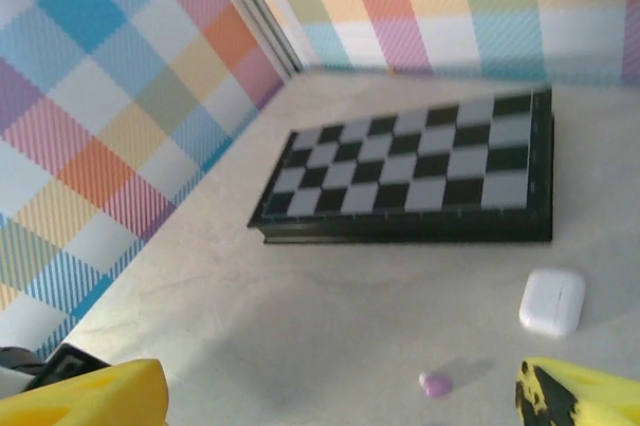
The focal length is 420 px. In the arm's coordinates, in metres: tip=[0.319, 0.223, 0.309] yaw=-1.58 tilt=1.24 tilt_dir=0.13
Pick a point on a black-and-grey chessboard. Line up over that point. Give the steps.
Black-and-grey chessboard: at (423, 174)
Going straight down, the gripper lands: below the picture
Offset right in the picture ≈ 0.008 m
Offset up in the picture ≈ 0.316 m
Picture right, in the arm's axes = (cos(yaw), sin(yaw)) = (cos(-1.58), sin(-1.58)) = (-0.009, -1.000)
Picture up, in the arm's axes = (-sin(yaw), cos(yaw)) = (1.000, -0.009)
Move = offset right * picture right + offset up * picture up = 0.008 * (-0.009, -1.000) + 0.316 * (1.000, -0.009) = (0.316, -0.011) m
New position = tip + move = (0.319, 0.223) + (0.316, -0.011) = (0.635, 0.212) m
Length of the move = sqrt(0.316^2 + (-0.011)^2) = 0.316 m
Lined up before moving (within 0.02 m)? 0.316 >= 0.02, so no
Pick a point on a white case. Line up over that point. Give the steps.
White case: at (552, 301)
Going straight down, the gripper lands: below the picture
Offset right in the picture ≈ 0.085 m
Offset up in the picture ≈ 0.146 m
Picture right, in the arm's axes = (cos(yaw), sin(yaw)) = (cos(-1.58), sin(-1.58)) = (-0.009, -1.000)
Picture up, in the arm's axes = (-sin(yaw), cos(yaw)) = (1.000, -0.009)
Move = offset right * picture right + offset up * picture up = 0.085 * (-0.009, -1.000) + 0.146 * (1.000, -0.009) = (0.145, -0.086) m
New position = tip + move = (0.319, 0.223) + (0.145, -0.086) = (0.464, 0.137) m
Length of the move = sqrt(0.145^2 + (-0.086)^2) = 0.169 m
Lined up before moving (within 0.02 m)? 0.169 >= 0.02, so no
